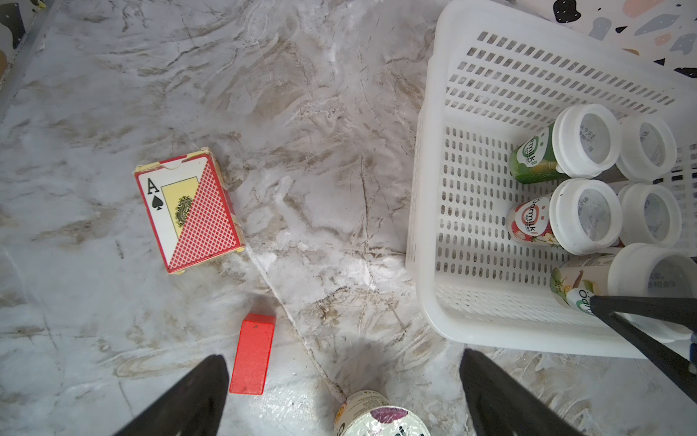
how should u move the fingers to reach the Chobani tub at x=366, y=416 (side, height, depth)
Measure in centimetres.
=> Shift 1.7 centimetres right, 13.1 centimetres down and 5.0 centimetres forward.
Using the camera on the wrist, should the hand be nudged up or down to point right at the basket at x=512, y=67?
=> Up, toward the basket at x=512, y=67.
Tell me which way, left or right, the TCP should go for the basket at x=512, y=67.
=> Right, as far as I can tell.
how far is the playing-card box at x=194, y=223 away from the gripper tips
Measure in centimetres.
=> About 19.2 centimetres straight-line.
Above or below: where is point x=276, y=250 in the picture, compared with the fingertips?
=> Point x=276, y=250 appears above the fingertips in the picture.
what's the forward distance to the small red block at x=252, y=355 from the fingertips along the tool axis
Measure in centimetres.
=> I'd say 7.9 centimetres.
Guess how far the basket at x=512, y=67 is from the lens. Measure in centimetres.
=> Roughly 23.8 centimetres.
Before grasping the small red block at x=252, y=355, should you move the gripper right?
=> No.
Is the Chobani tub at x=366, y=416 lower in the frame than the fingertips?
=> Yes.
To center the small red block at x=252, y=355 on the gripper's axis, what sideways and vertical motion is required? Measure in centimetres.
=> Aligning the claw with the small red block at x=252, y=355 in the end effector's frame takes 8.0 centimetres left and 9.9 centimetres down.
